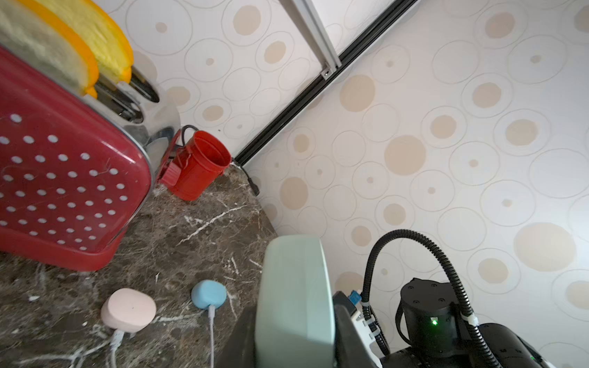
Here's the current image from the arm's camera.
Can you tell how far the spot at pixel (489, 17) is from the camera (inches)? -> Approximately 22.9 inches.
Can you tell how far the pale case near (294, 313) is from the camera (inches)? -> Approximately 3.1 inches.
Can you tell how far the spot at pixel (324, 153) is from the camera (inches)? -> Approximately 29.6 inches.
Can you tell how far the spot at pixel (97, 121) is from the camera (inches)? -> Approximately 8.2 inches.
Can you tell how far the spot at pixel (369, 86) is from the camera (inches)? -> Approximately 27.3 inches.
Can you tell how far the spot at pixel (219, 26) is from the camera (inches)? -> Approximately 17.8 inches.
